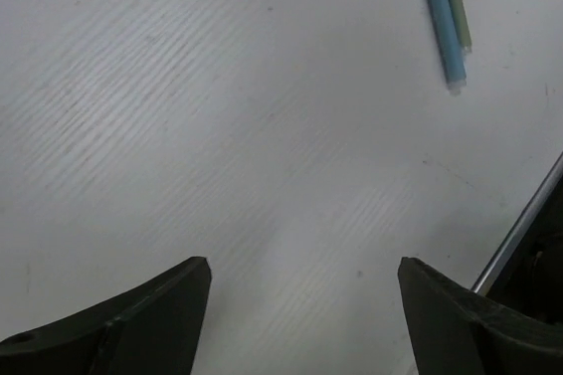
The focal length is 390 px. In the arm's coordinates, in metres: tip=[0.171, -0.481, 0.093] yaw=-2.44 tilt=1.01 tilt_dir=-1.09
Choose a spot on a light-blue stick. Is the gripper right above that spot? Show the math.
Light-blue stick: pixel (449, 43)
Going straight down, the gripper lands at: (263, 261)
Error right in the image ≈ 0.125 m
Error up in the image ≈ 0.146 m
Image right, in the arm's axes = (cos(yaw), sin(yaw)) = (cos(-2.44), sin(-2.44)) = (-0.764, -0.645)
Image up, in the arm's axes = (-sin(yaw), cos(yaw)) = (0.645, -0.764)
Move = error right · image right + error up · image up = 0.125 · (-0.764, -0.645) + 0.146 · (0.645, -0.764) = (-0.001, -0.192) m
Goal = tip + move = (0.171, -0.481) + (-0.001, -0.192) = (0.170, -0.673) m
Length of the move = √((-0.001)² + (-0.192)²) = 0.192 m
Lined up (within 0.02 m)? 0.192 ≥ 0.02, so no
